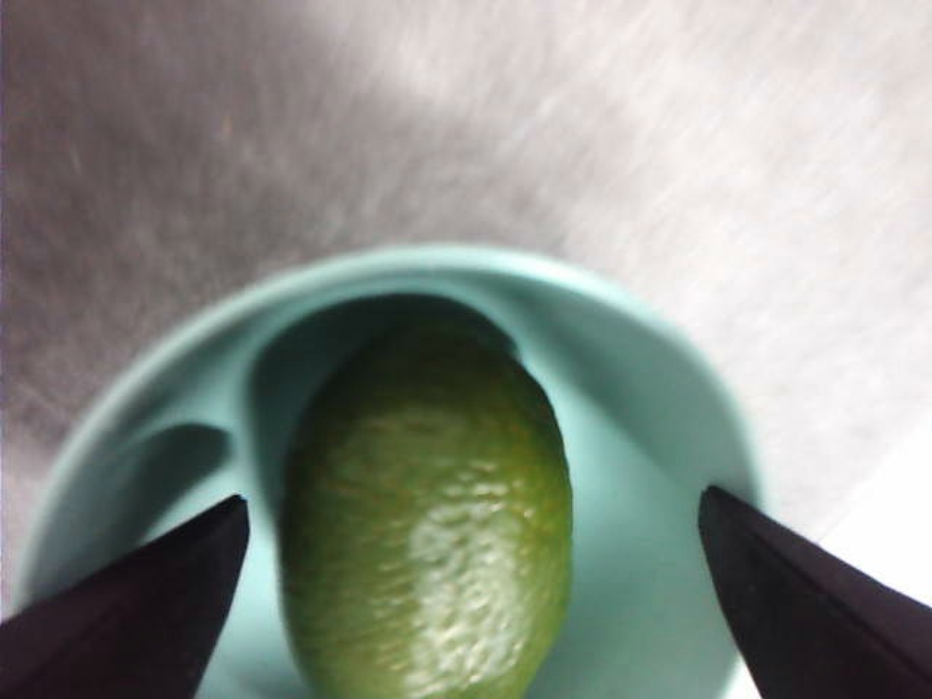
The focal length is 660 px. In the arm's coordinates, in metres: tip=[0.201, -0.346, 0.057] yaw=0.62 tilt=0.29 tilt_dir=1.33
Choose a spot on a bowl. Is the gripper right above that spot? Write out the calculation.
Bowl: pixel (190, 430)
Where the gripper would land: (482, 508)
Offset right in the picture ~ -0.053 m
Offset up in the picture ~ 0.013 m
Picture right, in the arm's axes = (cos(yaw), sin(yaw)) = (cos(0.62), sin(0.62)) = (0.814, 0.581)
Picture up, in the arm's axes = (-sin(yaw), cos(yaw)) = (-0.581, 0.814)
Move = offset right * picture right + offset up * picture up = -0.053 * (0.814, 0.581) + 0.013 * (-0.581, 0.814) = (-0.051, -0.020) m
Target = tip + move = (0.201, -0.346) + (-0.051, -0.020) = (0.150, -0.366) m
Distance to move = sqrt((-0.051)**2 + (-0.020)**2) = 0.055 m
Lined up (within 0.02 m)? 0.055 >= 0.02, so no
